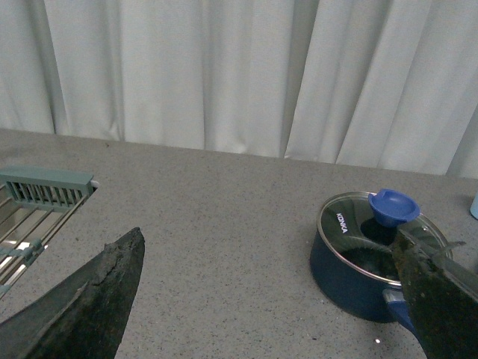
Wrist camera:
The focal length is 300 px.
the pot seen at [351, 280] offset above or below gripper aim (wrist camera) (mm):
down 207
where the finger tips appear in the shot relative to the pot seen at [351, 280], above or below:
above
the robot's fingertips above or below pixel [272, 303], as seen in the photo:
above
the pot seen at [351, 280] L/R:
right
